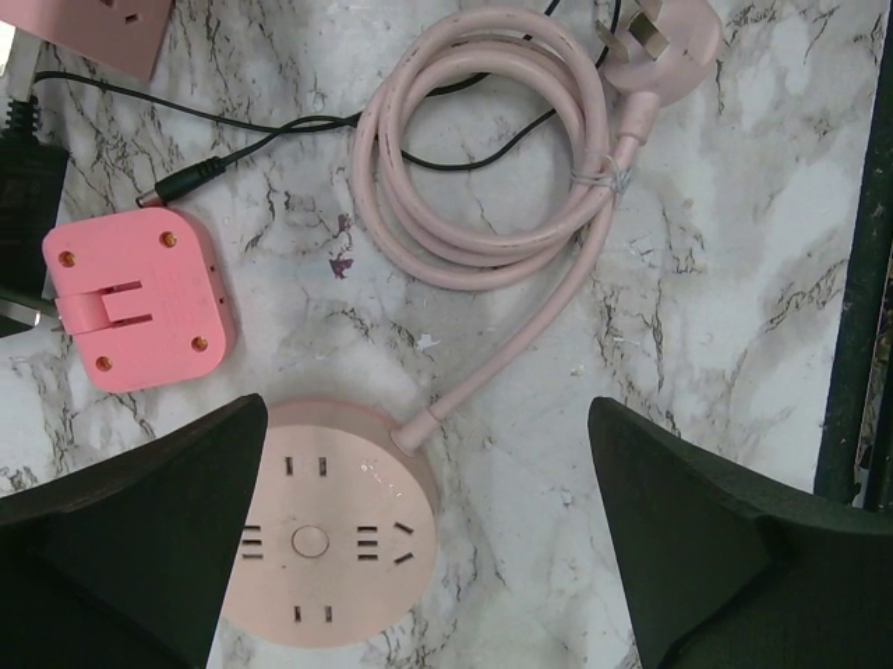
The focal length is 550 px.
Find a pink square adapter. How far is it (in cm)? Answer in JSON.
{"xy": [144, 303], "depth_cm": 20.1}
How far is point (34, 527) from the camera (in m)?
0.068
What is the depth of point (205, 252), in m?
0.204
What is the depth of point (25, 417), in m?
0.229
